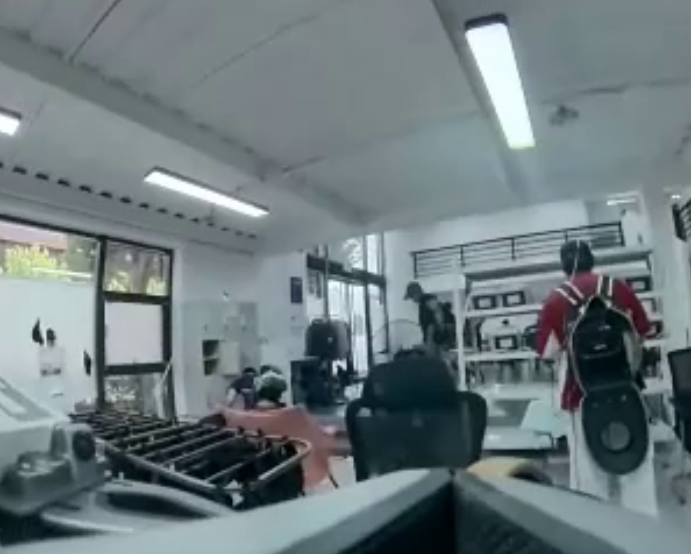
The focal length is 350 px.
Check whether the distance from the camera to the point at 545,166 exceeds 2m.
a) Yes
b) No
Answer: a) Yes
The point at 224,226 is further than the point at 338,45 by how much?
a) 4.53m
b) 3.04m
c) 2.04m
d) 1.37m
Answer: b) 3.04m
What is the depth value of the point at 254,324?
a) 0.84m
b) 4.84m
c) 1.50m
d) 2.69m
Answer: b) 4.84m
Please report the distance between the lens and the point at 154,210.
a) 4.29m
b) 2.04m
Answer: a) 4.29m
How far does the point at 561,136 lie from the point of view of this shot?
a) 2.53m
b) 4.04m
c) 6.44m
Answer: a) 2.53m
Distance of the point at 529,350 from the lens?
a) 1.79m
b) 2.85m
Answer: b) 2.85m
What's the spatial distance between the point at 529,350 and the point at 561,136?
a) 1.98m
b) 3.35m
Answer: a) 1.98m
